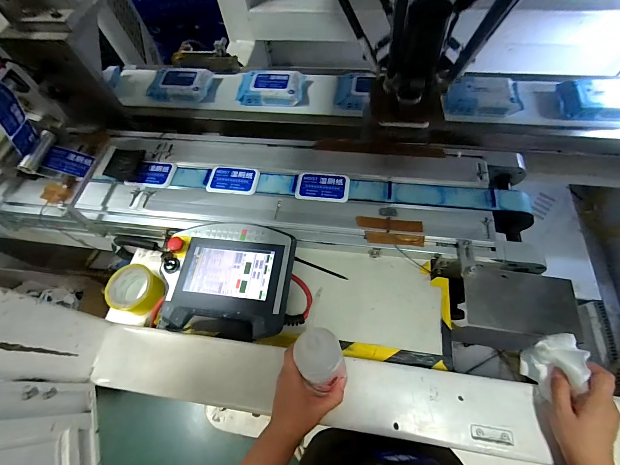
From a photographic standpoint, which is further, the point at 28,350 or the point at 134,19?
the point at 134,19

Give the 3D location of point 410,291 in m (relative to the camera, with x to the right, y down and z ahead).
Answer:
(0.186, 0.110, 0.561)

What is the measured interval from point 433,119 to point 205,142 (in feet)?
1.723

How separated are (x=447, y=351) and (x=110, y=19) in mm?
1513

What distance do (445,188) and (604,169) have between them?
0.924 m

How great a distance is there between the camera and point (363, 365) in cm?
47.7

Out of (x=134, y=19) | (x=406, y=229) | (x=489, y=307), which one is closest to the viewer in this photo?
(x=489, y=307)

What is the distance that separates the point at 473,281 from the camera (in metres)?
0.515

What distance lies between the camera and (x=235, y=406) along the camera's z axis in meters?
0.470

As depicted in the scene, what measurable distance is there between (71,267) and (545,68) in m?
2.314

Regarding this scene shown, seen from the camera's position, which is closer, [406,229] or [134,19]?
[406,229]

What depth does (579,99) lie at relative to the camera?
2.294ft

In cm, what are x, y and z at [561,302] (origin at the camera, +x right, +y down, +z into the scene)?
(41.9, 11.7, 50.5)

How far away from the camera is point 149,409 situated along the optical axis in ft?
3.932

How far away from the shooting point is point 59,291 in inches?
53.89

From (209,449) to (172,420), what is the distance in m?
0.187

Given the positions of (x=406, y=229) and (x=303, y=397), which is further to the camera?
(x=406, y=229)

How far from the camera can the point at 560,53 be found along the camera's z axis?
1287 millimetres

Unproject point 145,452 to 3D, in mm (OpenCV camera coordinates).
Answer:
(-611, 818, 1126)

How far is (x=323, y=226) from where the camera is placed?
60.8 cm

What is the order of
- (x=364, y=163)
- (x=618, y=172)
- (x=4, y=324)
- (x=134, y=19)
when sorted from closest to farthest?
(x=4, y=324)
(x=364, y=163)
(x=618, y=172)
(x=134, y=19)

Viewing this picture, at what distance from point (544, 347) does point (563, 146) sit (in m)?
1.185

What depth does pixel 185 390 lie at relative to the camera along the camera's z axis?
0.478m
